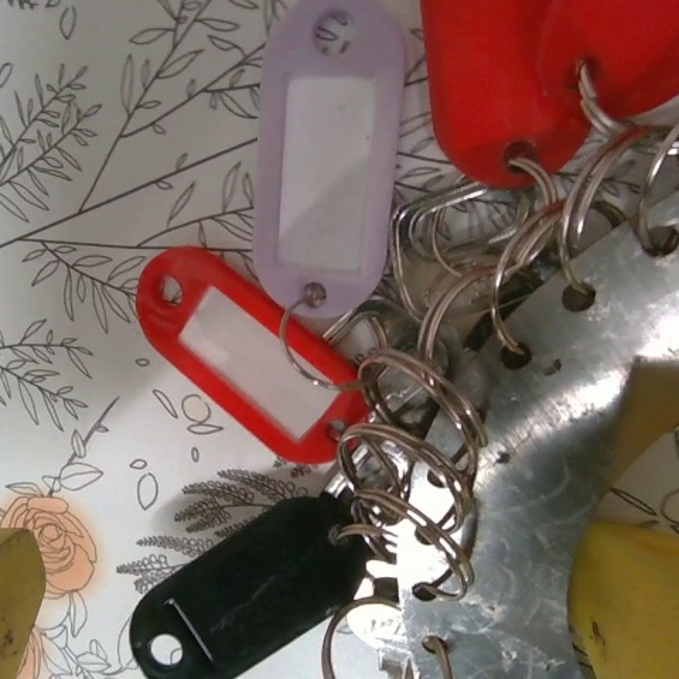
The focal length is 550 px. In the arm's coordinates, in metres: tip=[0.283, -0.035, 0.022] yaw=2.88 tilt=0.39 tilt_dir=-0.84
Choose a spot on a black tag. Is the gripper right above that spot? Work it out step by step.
Black tag: pixel (277, 576)
Spot straight below the gripper: (307, 539)
Error right in the picture ≈ -0.005 m
Error up in the picture ≈ -0.006 m
Picture right, in the arm's axes = (cos(yaw), sin(yaw)) = (cos(2.88), sin(2.88)) = (-0.966, 0.259)
Picture up, in the arm's axes = (-sin(yaw), cos(yaw)) = (-0.259, -0.966)
Move = error right × picture right + error up × picture up = -0.005 × (-0.966, 0.259) + (-0.006) × (-0.259, -0.966) = (0.006, 0.005) m
Target = tip + move = (0.283, -0.035) + (0.006, 0.005) = (0.289, -0.030) m
Length of the move = √(0.006² + 0.005²) = 0.008 m
Lined up (within 0.02 m)? 0.008 < 0.02, so yes
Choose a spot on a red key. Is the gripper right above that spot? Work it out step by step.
Red key: pixel (494, 113)
Spot straight below the gripper: (307, 539)
Error right in the picture ≈ 0.026 m
Error up in the picture ≈ 0.068 m
Picture right, in the arm's axes = (cos(yaw), sin(yaw)) = (cos(2.88), sin(2.88)) = (-0.966, 0.259)
Picture up, in the arm's axes = (-sin(yaw), cos(yaw)) = (-0.259, -0.966)
Move = error right × picture right + error up × picture up = 0.026 × (-0.966, 0.259) + 0.068 × (-0.259, -0.966) = (-0.043, -0.059) m
Target = tip + move = (0.283, -0.035) + (-0.043, -0.059) = (0.240, -0.094) m
Length of the move = √((-0.043)² + (-0.059)²) = 0.073 m
Lined up (within 0.02 m)? 0.073 ≥ 0.02, so no
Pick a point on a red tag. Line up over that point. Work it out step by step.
Red tag: pixel (217, 335)
Spot straight below the gripper: (307, 539)
Error right in the picture ≈ -0.019 m
Error up in the picture ≈ 0.034 m
Picture right, in the arm's axes = (cos(yaw), sin(yaw)) = (cos(2.88), sin(2.88)) = (-0.966, 0.259)
Picture up, in the arm's axes = (-sin(yaw), cos(yaw)) = (-0.259, -0.966)
Move = error right × picture right + error up × picture up = -0.019 × (-0.966, 0.259) + 0.034 × (-0.259, -0.966) = (0.010, -0.038) m
Target = tip + move = (0.283, -0.035) + (0.010, -0.038) = (0.293, -0.073) m
Length of the move = √(0.010² + (-0.038)²) = 0.039 m
Lined up before the move (within 0.02 m)? 0.039 ≥ 0.02, so no
